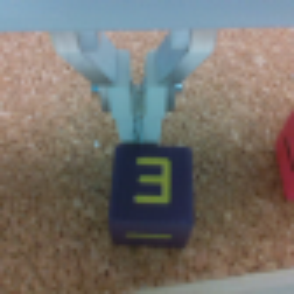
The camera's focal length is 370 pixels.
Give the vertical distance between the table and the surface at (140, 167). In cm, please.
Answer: 3.7 centimetres.
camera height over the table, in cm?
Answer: 17.3 centimetres.
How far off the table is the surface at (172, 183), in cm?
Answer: 3.7 centimetres.
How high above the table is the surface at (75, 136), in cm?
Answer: 0.0 centimetres.
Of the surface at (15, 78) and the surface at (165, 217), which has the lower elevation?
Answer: The surface at (15, 78).
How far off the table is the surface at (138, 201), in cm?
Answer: 3.5 centimetres.
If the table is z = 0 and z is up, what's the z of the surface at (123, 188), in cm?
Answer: 3.5 centimetres.
